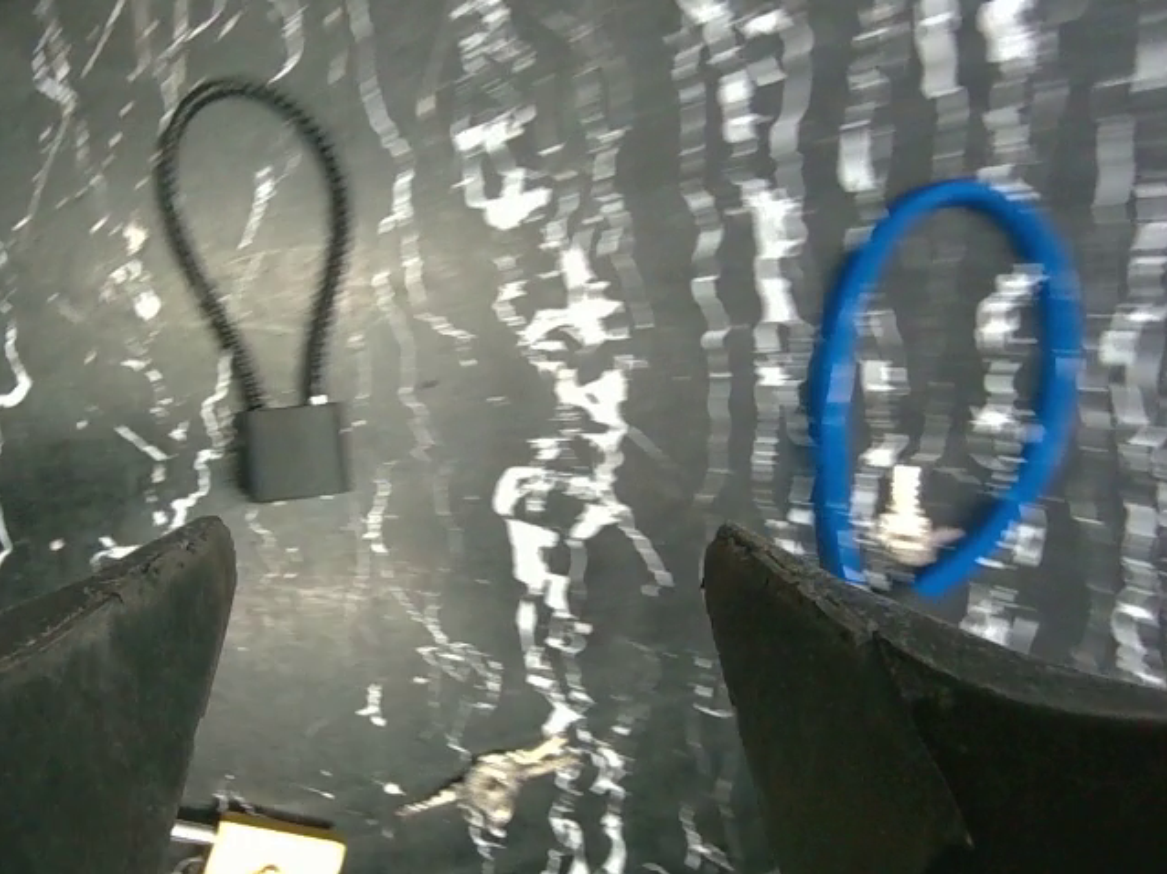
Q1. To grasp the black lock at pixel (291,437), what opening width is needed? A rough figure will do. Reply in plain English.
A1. Edge to edge, the black lock at pixel (291,437) spans 0.04 m.

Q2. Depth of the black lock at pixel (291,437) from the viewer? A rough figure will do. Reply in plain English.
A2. In this image, the depth of the black lock at pixel (291,437) is roughly 0.27 m.

